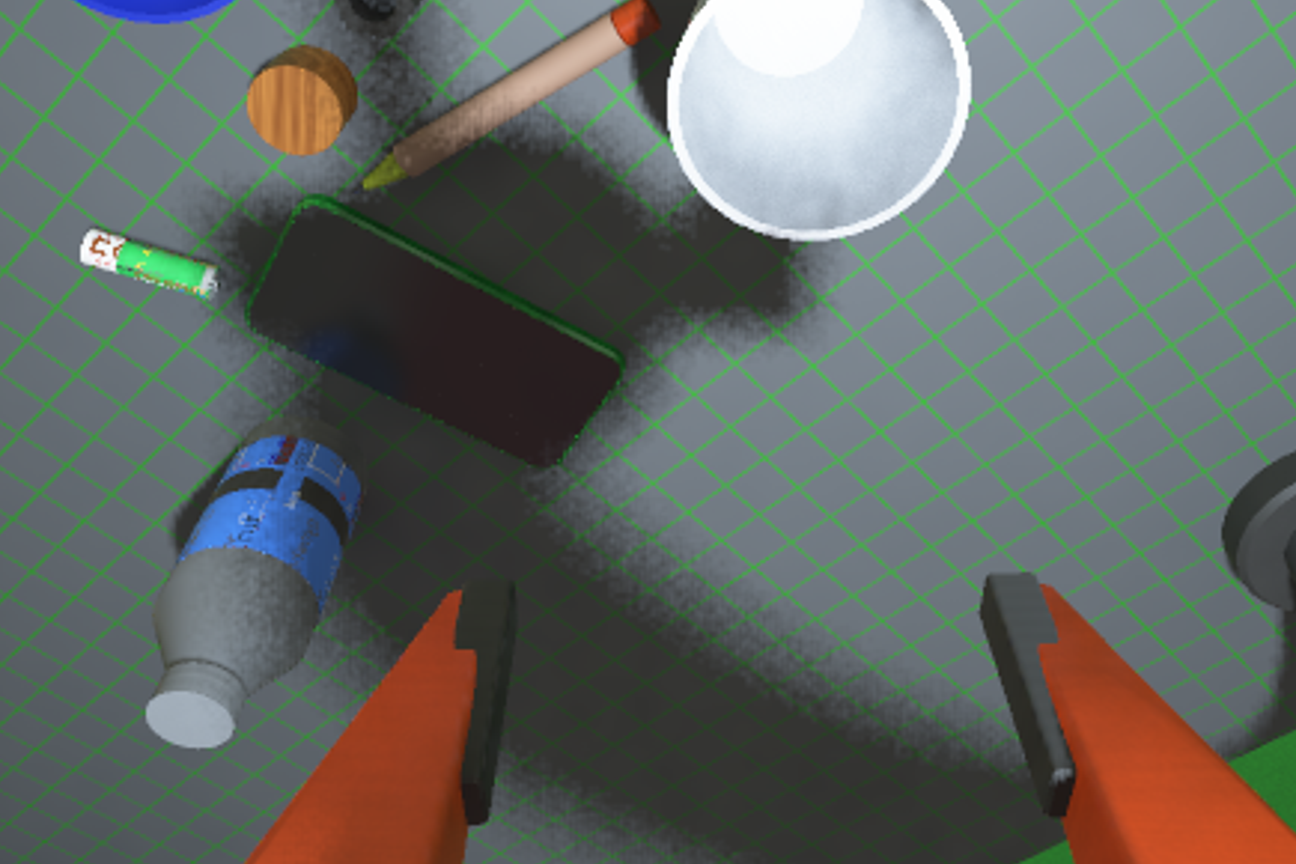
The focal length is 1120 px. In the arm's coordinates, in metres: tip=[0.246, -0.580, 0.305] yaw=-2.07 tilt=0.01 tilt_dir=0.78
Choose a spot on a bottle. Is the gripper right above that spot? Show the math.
Bottle: at (254, 576)
Going straight down, the gripper lands at: (708, 17)
Offset right in the image ≈ -0.169 m
Offset up in the image ≈ -0.185 m
Image right, in the arm's axes = (cos(yaw), sin(yaw)) = (cos(-2.07), sin(-2.07)) = (-0.479, -0.878)
Image up, in the arm's axes = (-sin(yaw), cos(yaw)) = (0.878, -0.479)
Move = offset right × image right + offset up × image up = -0.169 × (-0.479, -0.878) + (-0.185) × (0.878, -0.479) = (-0.081, 0.237) m
New position = tip + move = (0.246, -0.580) + (-0.081, 0.237) = (0.165, -0.343) m
Distance to move = √((-0.081)² + 0.237²) = 0.250 m
Lined up (within 0.02 m)? 0.250 ≥ 0.02, so no
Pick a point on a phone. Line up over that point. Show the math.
Phone: at (430, 335)
Going straight down, the gripper lands at: (708, 17)
Offset right in the image ≈ -0.114 m
Offset up in the image ≈ -0.134 m
Image right, in the arm's axes = (cos(yaw), sin(yaw)) = (cos(-2.07), sin(-2.07)) = (-0.479, -0.878)
Image up, in the arm's axes = (-sin(yaw), cos(yaw)) = (0.878, -0.479)
Move = offset right × image right + offset up × image up = -0.114 × (-0.479, -0.878) + (-0.134) × (0.878, -0.479) = (-0.063, 0.164) m
New position = tip + move = (0.246, -0.580) + (-0.063, 0.164) = (0.183, -0.416) m
Distance to move = √((-0.063)² + 0.164²) = 0.176 m
Lined up already (within 0.02 m)? 0.176 ≥ 0.02, so no
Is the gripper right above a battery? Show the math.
Battery: at (150, 263)
Going straight down, the gripper lands at: (708, 17)
Offset right in the image ≈ -0.219 m
Offset up in the image ≈ -0.098 m
Image right, in the arm's axes = (cos(yaw), sin(yaw)) = (cos(-2.07), sin(-2.07)) = (-0.479, -0.878)
Image up, in the arm's axes = (-sin(yaw), cos(yaw)) = (0.878, -0.479)
Move = offset right × image right + offset up × image up = -0.219 × (-0.479, -0.878) + (-0.098) × (0.878, -0.479) = (0.019, 0.239) m
New position = tip + move = (0.246, -0.580) + (0.019, 0.239) = (0.265, -0.341) m
Distance to move = √(0.019² + 0.239²) = 0.240 m
Lined up (within 0.02 m)? 0.240 ≥ 0.02, so no
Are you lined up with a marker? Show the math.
Marker: at (516, 90)
Going straight down, the gripper lands at: (708, 17)
Offset right in the image ≈ -0.069 m
Offset up in the image ≈ -0.028 m
Image right, in the arm's axes = (cos(yaw), sin(yaw)) = (cos(-2.07), sin(-2.07)) = (-0.479, -0.878)
Image up, in the arm's axes = (-sin(yaw), cos(yaw)) = (0.878, -0.479)
Move = offset right × image right + offset up × image up = -0.069 × (-0.479, -0.878) + (-0.028) × (0.878, -0.479) = (0.008, 0.074) m
New position = tip + move = (0.246, -0.580) + (0.008, 0.074) = (0.254, -0.506) m
Distance to move = √(0.008² + 0.074²) = 0.074 m
Lined up (within 0.02 m)? 0.074 ≥ 0.02, so no
